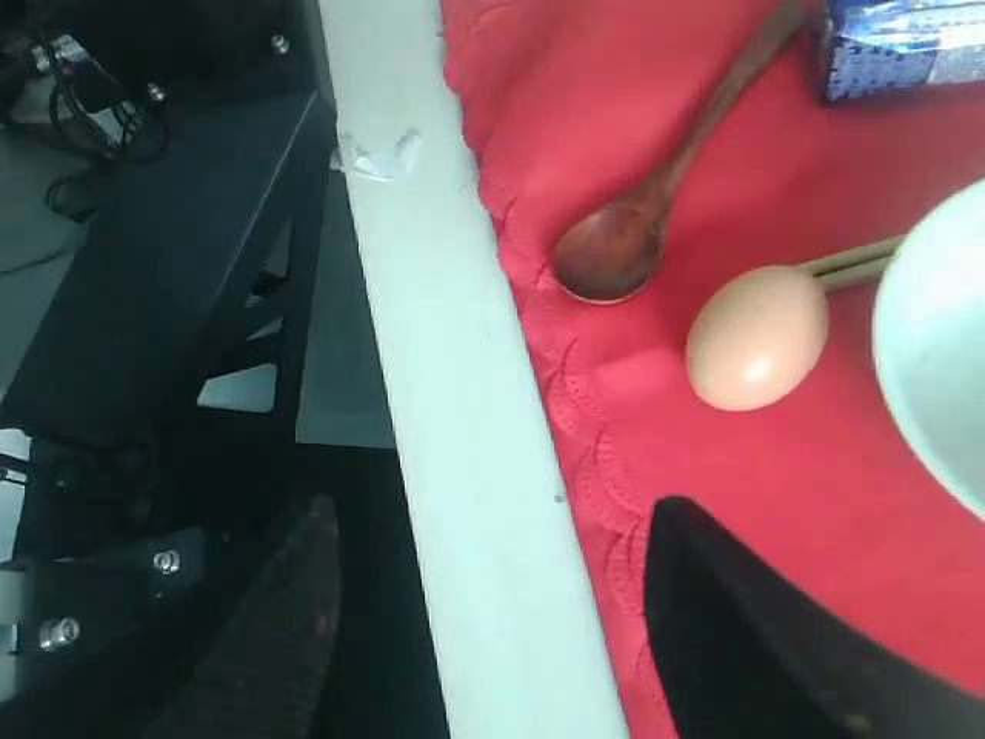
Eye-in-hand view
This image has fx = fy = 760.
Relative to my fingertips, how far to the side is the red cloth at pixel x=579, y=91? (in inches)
Probably 1.7 in to the right.
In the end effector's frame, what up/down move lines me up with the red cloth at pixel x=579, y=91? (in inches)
The gripper should go 2.3 in up.
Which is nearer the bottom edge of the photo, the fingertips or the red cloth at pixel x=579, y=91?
The fingertips are nearer the bottom of the photo than the red cloth at pixel x=579, y=91.
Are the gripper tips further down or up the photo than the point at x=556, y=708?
In the photo, the gripper tips appear further up.
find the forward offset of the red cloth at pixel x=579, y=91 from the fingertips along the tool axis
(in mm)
Close to 269 mm.
